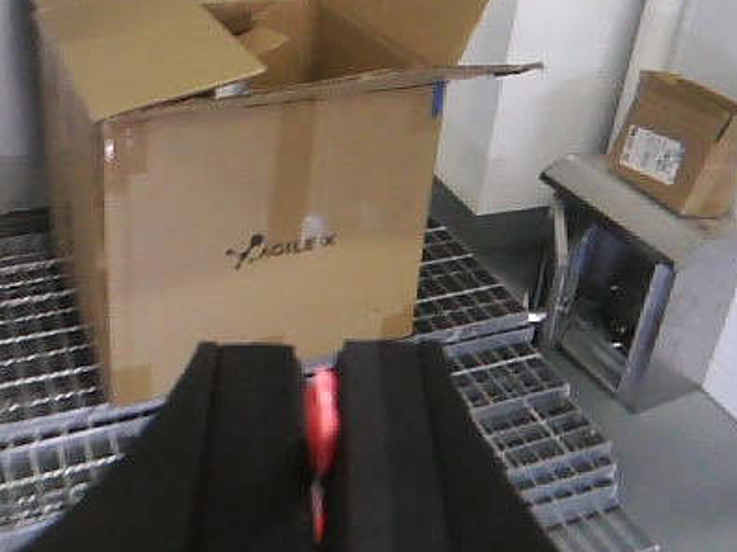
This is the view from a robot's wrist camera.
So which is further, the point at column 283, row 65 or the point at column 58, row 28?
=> point at column 283, row 65
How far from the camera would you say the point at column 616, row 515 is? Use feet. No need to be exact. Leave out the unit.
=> 5
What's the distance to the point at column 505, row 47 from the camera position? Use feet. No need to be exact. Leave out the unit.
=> 6
